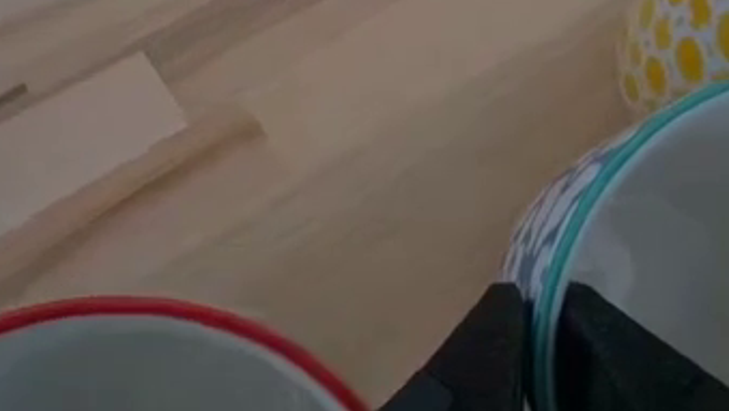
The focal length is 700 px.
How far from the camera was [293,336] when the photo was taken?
13.76 inches

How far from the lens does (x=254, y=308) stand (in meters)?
0.348

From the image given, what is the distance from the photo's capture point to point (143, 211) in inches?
13.55

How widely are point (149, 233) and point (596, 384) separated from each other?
11.66 inches

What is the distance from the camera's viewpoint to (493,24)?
367 millimetres

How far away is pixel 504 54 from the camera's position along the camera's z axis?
1.204ft

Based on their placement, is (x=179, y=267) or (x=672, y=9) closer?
(x=672, y=9)

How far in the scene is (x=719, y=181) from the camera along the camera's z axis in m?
0.136

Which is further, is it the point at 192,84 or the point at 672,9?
the point at 192,84

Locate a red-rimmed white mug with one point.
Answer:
(26, 397)

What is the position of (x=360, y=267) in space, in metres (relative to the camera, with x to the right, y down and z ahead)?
(-0.001, 0.031, 0.354)

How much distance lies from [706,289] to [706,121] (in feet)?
0.167

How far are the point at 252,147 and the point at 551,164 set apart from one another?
0.155 m

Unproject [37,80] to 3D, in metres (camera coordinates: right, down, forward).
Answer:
(-0.146, -0.057, 0.342)

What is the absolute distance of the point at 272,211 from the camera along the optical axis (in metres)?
0.351

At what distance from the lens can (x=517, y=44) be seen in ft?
1.208

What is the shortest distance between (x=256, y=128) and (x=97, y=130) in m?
0.071
